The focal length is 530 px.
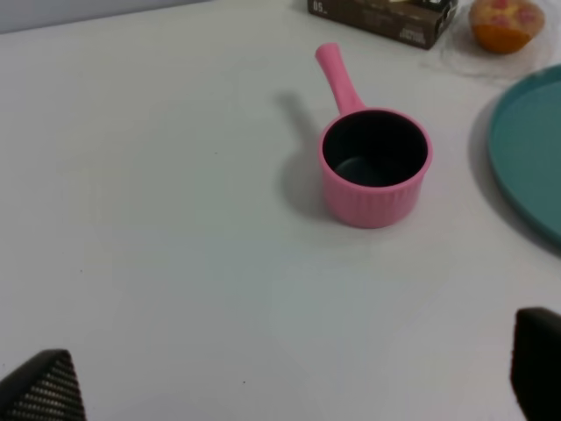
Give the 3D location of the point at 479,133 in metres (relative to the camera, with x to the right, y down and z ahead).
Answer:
(0.189, -0.069, 0.509)

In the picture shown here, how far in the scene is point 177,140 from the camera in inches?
21.00

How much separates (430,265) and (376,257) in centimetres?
4.2

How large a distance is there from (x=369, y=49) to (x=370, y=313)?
327 mm

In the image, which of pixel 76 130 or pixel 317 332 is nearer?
pixel 317 332

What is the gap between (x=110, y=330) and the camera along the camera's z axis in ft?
1.33

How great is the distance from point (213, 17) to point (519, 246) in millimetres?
445

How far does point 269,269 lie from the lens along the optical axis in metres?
0.43

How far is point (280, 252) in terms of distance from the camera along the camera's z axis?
44.1 centimetres

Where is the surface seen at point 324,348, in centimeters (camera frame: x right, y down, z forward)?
(3.2, 10.2, 38.5)

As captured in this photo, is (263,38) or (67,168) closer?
(67,168)

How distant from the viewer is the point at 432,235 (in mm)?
441

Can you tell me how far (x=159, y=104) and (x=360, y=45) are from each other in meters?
0.23

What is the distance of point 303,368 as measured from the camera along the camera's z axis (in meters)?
0.38

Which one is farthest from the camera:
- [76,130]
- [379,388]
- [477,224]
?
[76,130]

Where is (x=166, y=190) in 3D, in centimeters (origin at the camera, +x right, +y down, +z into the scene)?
(-10.4, -1.5, 49.3)

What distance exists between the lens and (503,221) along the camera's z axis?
44.6 cm

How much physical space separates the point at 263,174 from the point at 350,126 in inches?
3.66

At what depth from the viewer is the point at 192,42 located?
0.63 m

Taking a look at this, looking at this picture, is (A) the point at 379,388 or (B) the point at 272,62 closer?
(A) the point at 379,388

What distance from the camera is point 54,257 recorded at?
0.45m

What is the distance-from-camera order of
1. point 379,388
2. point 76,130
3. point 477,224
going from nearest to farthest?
point 379,388 < point 477,224 < point 76,130

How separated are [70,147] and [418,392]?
39.4 cm
